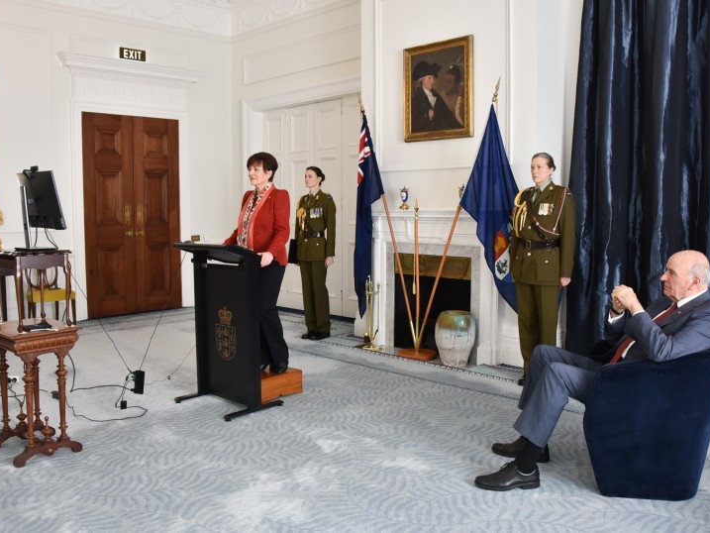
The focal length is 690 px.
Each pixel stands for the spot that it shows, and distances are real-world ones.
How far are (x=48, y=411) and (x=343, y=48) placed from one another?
14.4ft

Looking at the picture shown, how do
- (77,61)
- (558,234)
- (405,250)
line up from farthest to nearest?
1. (77,61)
2. (405,250)
3. (558,234)

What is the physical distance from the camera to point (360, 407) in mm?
4119

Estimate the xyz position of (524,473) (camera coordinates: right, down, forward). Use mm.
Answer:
(717, 874, 2920)

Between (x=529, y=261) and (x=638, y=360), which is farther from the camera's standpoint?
(x=529, y=261)

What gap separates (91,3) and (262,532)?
6207mm

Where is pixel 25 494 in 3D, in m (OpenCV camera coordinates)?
(-1.39, 0.96, 2.87)

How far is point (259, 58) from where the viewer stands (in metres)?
7.77

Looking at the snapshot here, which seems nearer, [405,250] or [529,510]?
[529,510]

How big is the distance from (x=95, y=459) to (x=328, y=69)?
476cm

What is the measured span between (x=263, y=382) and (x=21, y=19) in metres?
4.68

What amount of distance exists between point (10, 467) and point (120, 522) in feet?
2.96

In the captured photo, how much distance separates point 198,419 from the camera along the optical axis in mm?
3887

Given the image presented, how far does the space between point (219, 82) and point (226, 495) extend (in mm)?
6146

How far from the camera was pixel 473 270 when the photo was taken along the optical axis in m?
5.30

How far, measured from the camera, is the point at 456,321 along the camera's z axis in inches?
202

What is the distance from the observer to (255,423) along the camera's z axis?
381cm

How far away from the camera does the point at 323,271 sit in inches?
241

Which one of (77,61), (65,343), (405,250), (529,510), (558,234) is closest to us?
(529,510)

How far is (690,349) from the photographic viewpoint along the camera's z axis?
263 centimetres

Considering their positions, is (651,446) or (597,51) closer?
(651,446)

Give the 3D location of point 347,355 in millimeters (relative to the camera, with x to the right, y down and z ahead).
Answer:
(-64, 714, 5527)

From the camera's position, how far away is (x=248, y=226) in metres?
4.14
